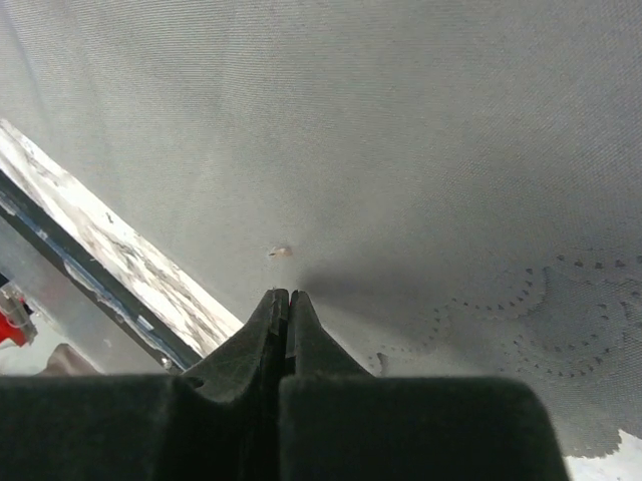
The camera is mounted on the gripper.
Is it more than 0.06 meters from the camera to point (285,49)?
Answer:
Yes.
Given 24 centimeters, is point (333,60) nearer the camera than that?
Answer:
Yes.
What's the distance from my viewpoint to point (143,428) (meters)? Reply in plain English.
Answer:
In camera coordinates, point (143,428) has a depth of 0.031 meters.
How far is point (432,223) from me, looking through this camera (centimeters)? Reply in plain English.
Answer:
From the lens, point (432,223) is about 10.8 centimeters away.
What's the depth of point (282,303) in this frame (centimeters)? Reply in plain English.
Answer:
The range from the camera to point (282,303) is 12.9 centimeters.
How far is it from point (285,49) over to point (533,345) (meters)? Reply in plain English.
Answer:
Measured in 3D, the distance from point (285,49) to point (533,345) is 0.097 meters.
